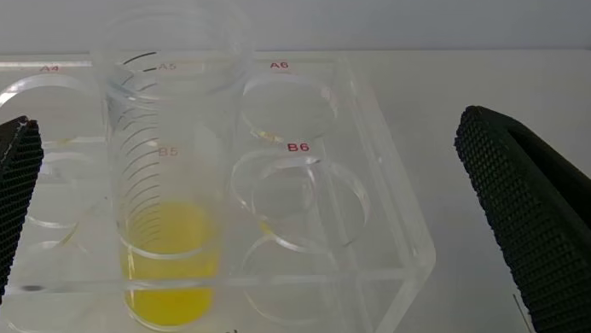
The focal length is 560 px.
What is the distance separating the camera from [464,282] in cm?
22.7

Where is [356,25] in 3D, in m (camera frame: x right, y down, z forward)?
(0.031, -0.075, 0.303)

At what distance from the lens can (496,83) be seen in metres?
0.314

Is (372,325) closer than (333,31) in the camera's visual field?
Yes

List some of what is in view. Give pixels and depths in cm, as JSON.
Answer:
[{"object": "yellow tube", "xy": [168, 196], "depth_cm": 16.0}]

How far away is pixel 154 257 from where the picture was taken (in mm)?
141

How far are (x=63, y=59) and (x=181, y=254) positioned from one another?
171 mm

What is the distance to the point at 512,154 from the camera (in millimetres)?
112

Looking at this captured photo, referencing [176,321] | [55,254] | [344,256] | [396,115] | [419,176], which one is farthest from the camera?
[396,115]

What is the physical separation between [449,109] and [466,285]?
10.2 cm

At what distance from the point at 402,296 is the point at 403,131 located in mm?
111

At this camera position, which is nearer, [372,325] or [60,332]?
[60,332]

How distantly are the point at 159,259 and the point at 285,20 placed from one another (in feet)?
0.604

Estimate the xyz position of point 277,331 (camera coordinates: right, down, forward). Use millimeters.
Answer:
(-7, 57, 196)

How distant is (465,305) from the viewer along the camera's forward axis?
0.220m

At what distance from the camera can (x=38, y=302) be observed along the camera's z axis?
0.597 ft

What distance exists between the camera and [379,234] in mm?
230

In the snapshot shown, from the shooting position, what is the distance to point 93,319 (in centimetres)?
18.4
